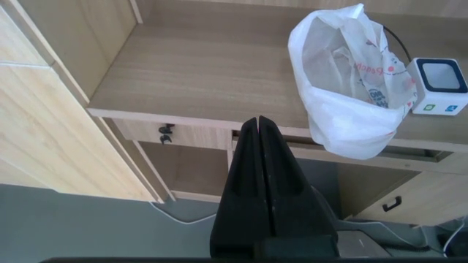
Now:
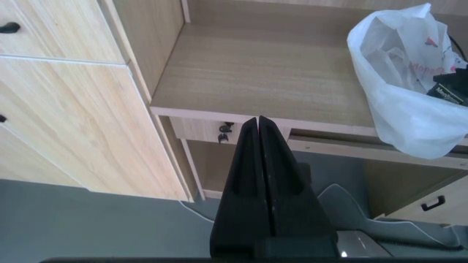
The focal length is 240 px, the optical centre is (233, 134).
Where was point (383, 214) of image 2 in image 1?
[351, 215]
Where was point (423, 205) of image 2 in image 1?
[384, 206]
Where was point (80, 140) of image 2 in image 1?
[32, 141]
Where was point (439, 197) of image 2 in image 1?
[397, 198]
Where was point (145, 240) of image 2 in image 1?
[113, 241]
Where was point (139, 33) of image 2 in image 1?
[65, 35]
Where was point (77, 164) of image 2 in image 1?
[37, 166]
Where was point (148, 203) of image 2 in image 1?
[118, 204]
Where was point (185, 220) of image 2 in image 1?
[154, 221]
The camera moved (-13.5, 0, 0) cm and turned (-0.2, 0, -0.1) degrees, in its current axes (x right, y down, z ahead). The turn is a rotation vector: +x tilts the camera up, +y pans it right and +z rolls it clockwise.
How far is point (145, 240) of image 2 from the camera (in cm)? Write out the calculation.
Same point in image 1: (113, 241)
Lens distortion: small
Without the rotation = (113, 241) rotated by (0.2, 0, 0.1) degrees = (113, 240)
Shift in x = 113 - 145 = -32 px
Pixels from centre = 113 - 233 = -120 px
Depth = (focal length * move right - pixels from centre * move ahead) / shift = (240 * (-13.5) - (-120) * 0) / (-32) = (-3240 - 0) / (-32) = -3240 / (-32) = 101.2 cm
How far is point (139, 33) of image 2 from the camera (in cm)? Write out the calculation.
Same point in image 1: (65, 35)
Lens distortion: small
Without the rotation = (65, 35) rotated by (0.2, 0, 0.1) degrees = (65, 34)
Shift in x = 65 - 139 = -74 px
Pixels from centre = 65 - 233 = -168 px
Depth = (focal length * move right - pixels from centre * move ahead) / shift = (240 * (-13.5) - (-168) * 0) / (-74) = (-3240 - 0) / (-74) = -3240 / (-74) = 43.8 cm
